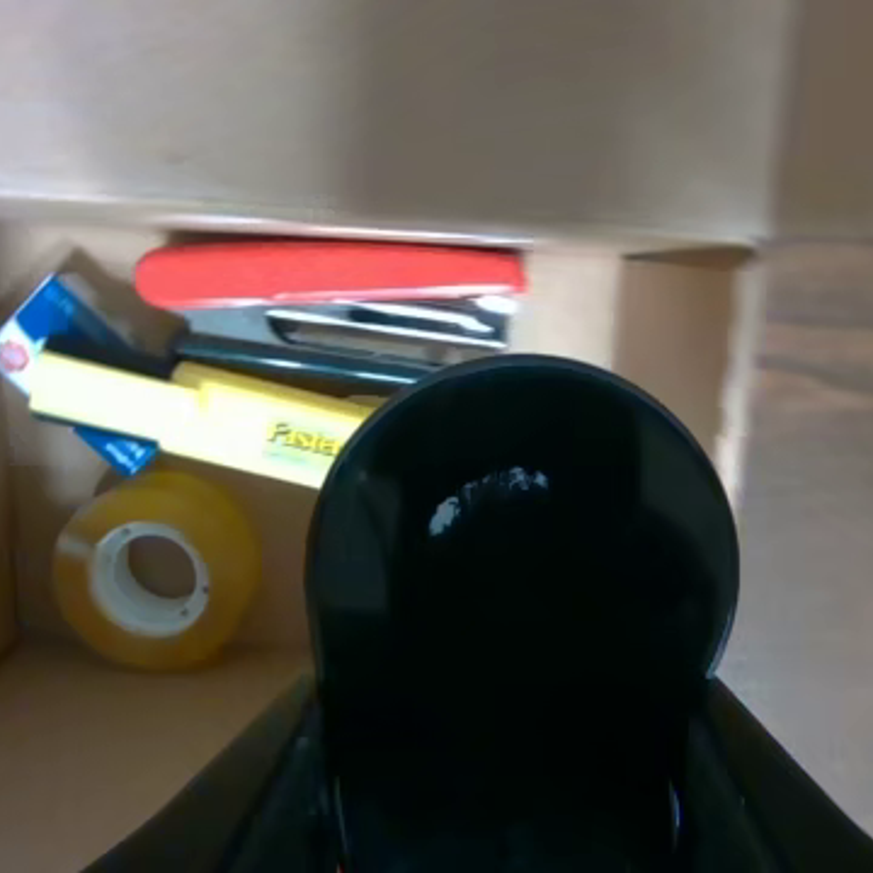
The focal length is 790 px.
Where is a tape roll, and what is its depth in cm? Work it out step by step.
Location: (151, 631)
Edge pixels: (54, 571), (258, 571)
Apparent span = 258 − 54 = 204 px
Actual span ≈ 5.7 cm
Distance from the camera = focal length × actual span ÷ apparent span = 790 × 5.7 ÷ 204 = 22.1 cm
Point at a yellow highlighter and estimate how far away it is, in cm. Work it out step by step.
Location: (229, 420)
Edge pixels: (184, 456), (205, 367)
Apparent span = √((205 − 184)² + (456 − 367)²) = 91 px
Actual span ≈ 2.4 cm
Distance from the camera = focal length × actual span ÷ apparent span = 790 × 2.4 ÷ 91 = 20.8 cm
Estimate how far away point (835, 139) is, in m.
0.23
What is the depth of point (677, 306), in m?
0.18
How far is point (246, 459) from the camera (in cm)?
20.6
